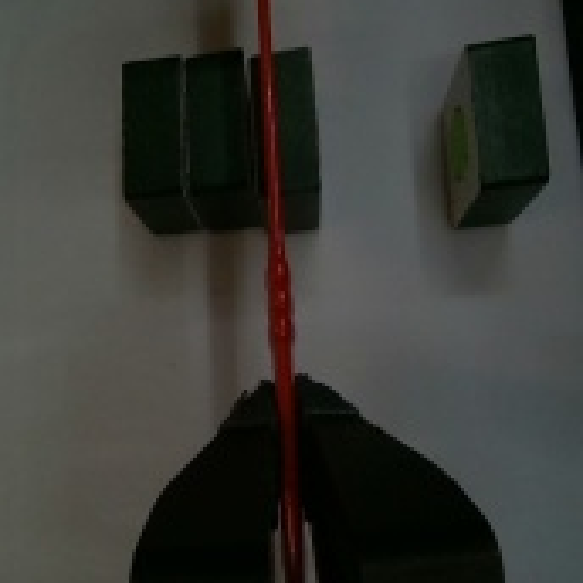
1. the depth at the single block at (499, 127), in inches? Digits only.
6.8
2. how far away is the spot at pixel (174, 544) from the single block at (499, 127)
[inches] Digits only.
5.7
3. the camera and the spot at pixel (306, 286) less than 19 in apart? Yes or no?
Yes
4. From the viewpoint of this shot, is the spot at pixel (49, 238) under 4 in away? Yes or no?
No
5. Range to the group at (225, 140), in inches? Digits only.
7.0
